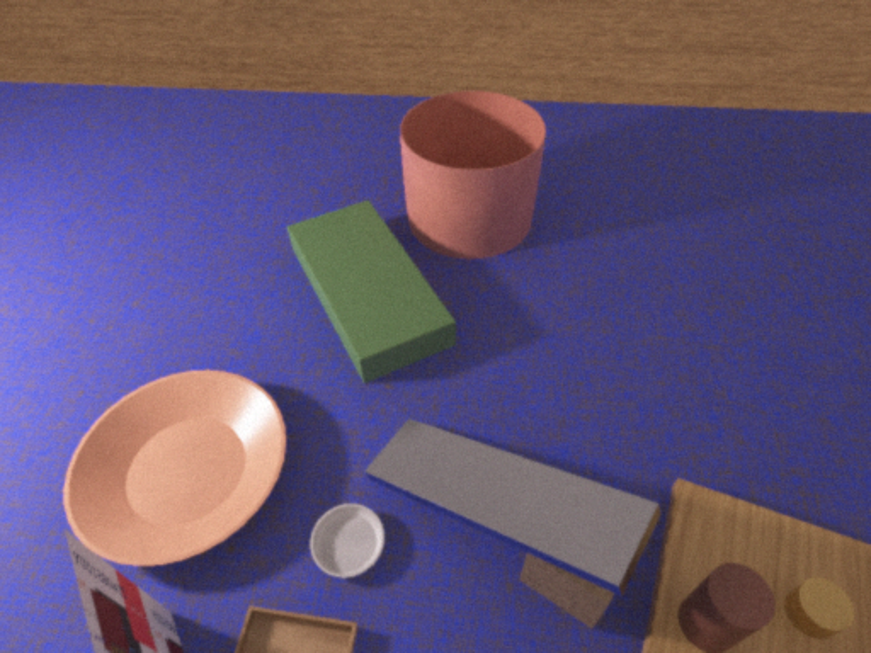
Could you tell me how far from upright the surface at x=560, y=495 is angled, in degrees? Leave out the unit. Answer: 67
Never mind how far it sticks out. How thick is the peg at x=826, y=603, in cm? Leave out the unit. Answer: 3.0
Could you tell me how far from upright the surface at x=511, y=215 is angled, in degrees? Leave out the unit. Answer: 2
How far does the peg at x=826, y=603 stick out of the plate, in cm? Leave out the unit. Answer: 2.0
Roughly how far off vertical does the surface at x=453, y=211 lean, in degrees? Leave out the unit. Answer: 1
